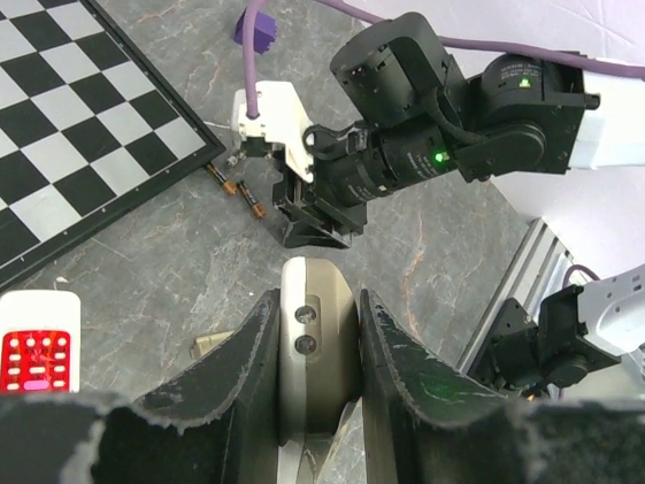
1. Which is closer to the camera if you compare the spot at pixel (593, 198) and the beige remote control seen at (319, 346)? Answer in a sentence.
Depth-wise, of the spot at pixel (593, 198) and the beige remote control seen at (319, 346), the nearer is the beige remote control seen at (319, 346).
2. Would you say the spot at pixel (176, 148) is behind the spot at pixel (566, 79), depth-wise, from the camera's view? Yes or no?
yes
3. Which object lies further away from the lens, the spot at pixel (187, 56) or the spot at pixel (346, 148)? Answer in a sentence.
Of the spot at pixel (187, 56) and the spot at pixel (346, 148), the more distant from the viewpoint is the spot at pixel (187, 56).
